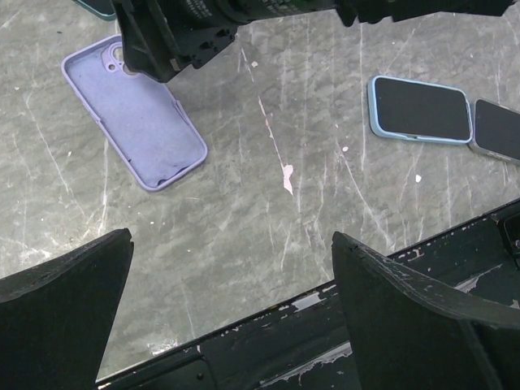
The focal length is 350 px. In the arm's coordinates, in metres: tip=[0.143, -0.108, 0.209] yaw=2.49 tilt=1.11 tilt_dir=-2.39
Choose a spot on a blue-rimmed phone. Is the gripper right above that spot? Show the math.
Blue-rimmed phone: pixel (419, 109)
Where the gripper would land: (173, 253)
Gap right in the picture ≈ 0.294 m
Gap up in the picture ≈ 0.182 m
Picture right, in the arm's axes = (cos(yaw), sin(yaw)) = (cos(2.49), sin(2.49)) = (-0.795, 0.606)
Picture up, in the arm's axes = (-sin(yaw), cos(yaw)) = (-0.606, -0.795)
Move = gap right × picture right + gap up × picture up = 0.294 × (-0.795, 0.606) + 0.182 × (-0.606, -0.795) = (-0.344, 0.033) m
Goal = tip + move = (0.143, -0.108) + (-0.344, 0.033) = (-0.201, -0.075) m
Length of the move = √((-0.344)² + 0.033²) = 0.346 m
Lined up (within 0.02 m)? 0.346 ≥ 0.02, so no
